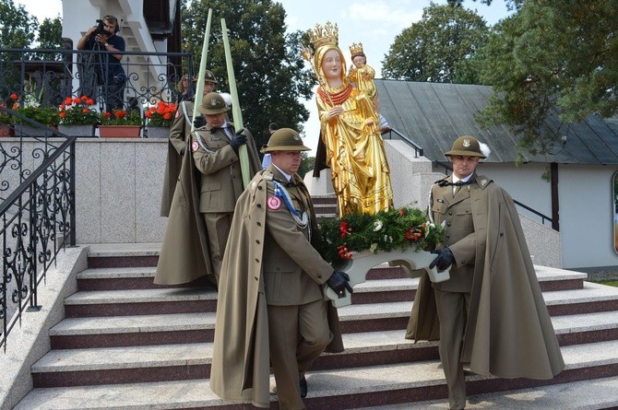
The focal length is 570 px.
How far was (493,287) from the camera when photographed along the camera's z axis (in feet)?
14.7

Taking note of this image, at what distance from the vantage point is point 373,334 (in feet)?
18.4

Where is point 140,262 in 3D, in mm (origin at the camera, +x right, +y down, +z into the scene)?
(-1964, 667, 6605)

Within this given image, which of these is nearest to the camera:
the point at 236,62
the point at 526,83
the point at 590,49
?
the point at 590,49

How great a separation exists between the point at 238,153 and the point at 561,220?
1542 cm

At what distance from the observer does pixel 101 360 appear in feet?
15.7

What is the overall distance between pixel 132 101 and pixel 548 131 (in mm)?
11633

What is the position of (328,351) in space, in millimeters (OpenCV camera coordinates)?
(160, 1185, 4574)

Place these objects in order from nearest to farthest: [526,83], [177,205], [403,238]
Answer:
[403,238]
[177,205]
[526,83]

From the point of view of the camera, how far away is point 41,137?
26.9ft

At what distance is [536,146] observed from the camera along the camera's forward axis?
55.5ft

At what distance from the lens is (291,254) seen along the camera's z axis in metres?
3.98

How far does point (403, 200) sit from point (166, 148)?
472 centimetres

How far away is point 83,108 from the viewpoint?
28.4 ft

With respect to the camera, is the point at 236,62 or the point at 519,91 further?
the point at 236,62

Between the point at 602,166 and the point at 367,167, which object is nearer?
the point at 367,167

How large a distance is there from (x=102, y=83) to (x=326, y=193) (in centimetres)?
523

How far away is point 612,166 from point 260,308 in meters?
18.1

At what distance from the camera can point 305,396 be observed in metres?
4.48

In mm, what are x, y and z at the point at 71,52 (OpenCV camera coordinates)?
(-3719, -2398, 8867)

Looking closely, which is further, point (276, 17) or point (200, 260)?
point (276, 17)

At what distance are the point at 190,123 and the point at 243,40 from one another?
1076 inches

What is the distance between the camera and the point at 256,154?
5969 mm
